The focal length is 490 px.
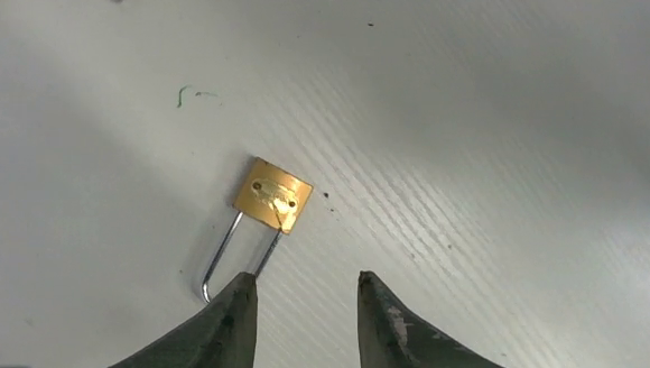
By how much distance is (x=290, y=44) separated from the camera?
0.229 metres

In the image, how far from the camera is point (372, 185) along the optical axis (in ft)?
0.795

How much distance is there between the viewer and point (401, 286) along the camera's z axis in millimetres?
249

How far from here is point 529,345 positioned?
0.268 meters

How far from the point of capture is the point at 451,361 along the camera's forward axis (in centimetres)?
7.9

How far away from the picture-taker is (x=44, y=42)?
0.680 ft

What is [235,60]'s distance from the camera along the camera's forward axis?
0.737 feet

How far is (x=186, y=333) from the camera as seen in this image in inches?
3.70

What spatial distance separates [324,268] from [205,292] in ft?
0.194

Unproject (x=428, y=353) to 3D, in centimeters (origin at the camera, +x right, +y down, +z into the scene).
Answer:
(1.8, 3.0, 8.4)

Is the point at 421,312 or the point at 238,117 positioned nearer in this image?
the point at 238,117

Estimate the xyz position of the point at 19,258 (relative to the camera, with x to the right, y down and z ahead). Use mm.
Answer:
(-137, 33, 210)

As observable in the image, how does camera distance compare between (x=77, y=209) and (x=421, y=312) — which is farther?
(x=421, y=312)

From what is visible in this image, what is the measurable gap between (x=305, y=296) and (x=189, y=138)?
0.310 feet

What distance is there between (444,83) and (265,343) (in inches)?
6.20

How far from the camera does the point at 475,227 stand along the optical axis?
10.07 inches

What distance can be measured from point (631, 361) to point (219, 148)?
26.8 centimetres

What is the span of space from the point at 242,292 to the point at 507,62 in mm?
194

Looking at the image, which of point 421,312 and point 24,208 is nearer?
point 24,208

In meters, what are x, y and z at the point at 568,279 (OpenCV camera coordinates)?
(0.136, 0.054, 0.270)

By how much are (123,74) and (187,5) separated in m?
0.042
